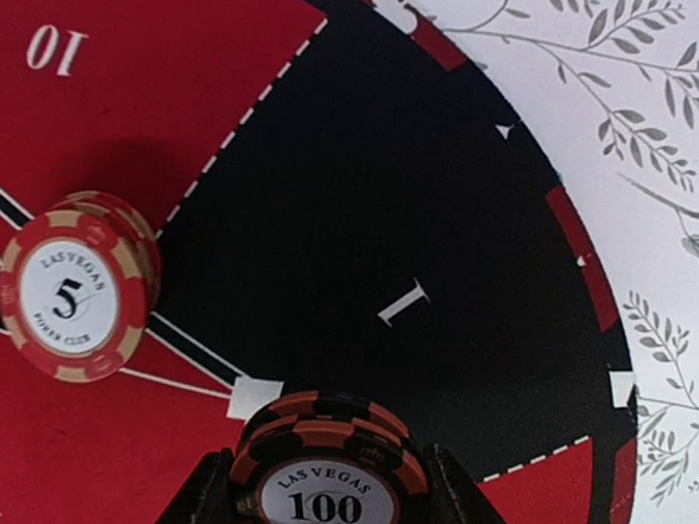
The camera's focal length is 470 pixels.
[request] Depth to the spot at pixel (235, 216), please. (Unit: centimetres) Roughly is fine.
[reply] 11 cm.
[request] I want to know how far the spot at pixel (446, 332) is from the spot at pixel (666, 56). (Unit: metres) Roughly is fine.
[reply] 0.12 m.
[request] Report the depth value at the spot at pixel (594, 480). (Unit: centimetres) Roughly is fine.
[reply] 13 cm.
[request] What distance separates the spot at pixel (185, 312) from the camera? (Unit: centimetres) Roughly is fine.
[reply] 11 cm.
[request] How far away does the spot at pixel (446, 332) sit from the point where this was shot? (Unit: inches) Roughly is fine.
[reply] 5 in.
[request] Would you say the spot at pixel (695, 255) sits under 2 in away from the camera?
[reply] No.
